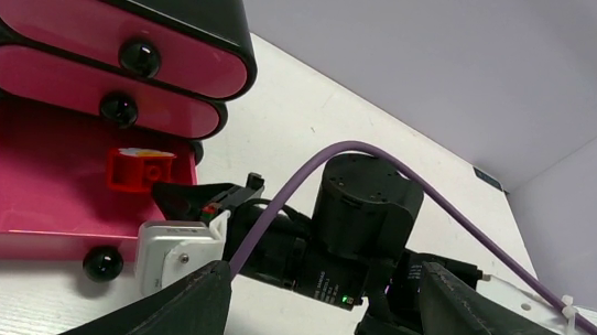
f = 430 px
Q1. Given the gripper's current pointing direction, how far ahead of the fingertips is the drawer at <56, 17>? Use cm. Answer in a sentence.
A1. The along-axis distance from the fingertips to the drawer at <56, 17> works out to 21.1cm.

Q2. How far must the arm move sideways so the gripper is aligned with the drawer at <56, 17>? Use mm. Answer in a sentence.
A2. Measured sideways from the fingers, the position of the drawer at <56, 17> is 189mm to the left.

